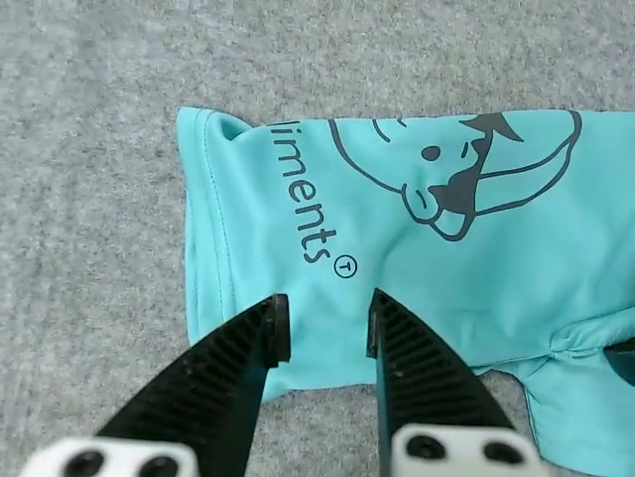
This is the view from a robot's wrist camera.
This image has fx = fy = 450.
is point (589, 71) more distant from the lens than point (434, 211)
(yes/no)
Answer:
Yes
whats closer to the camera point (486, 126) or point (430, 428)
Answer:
Point (430, 428)
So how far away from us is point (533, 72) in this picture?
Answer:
~26.3 cm
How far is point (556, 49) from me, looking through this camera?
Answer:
~26.7 cm
